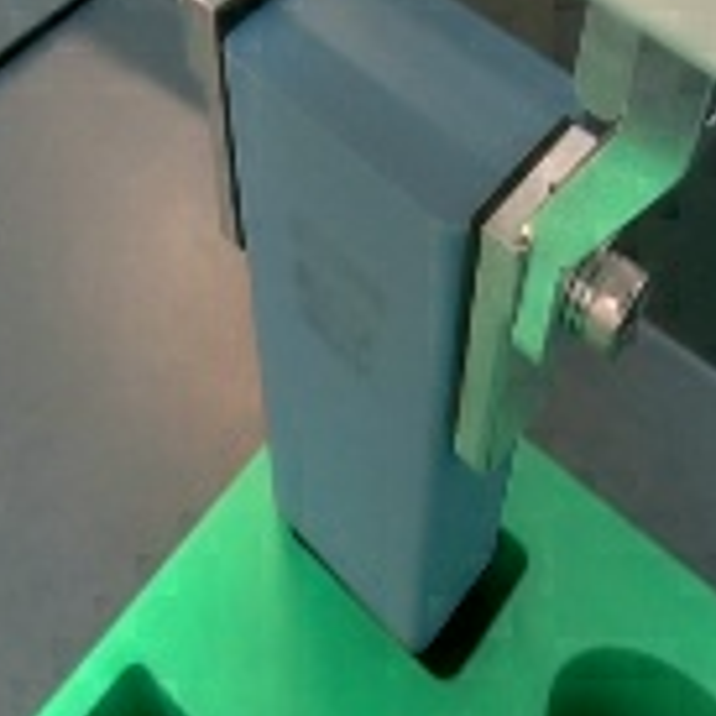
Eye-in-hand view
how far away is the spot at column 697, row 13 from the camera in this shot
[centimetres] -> Around 7.5 centimetres.
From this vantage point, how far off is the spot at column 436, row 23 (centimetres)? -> Around 13.2 centimetres.
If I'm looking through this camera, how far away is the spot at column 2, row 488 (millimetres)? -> Around 271 millimetres.
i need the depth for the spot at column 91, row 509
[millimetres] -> Around 265 millimetres.
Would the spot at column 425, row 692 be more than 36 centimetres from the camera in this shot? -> No.
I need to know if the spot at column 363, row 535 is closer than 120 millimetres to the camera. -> No.
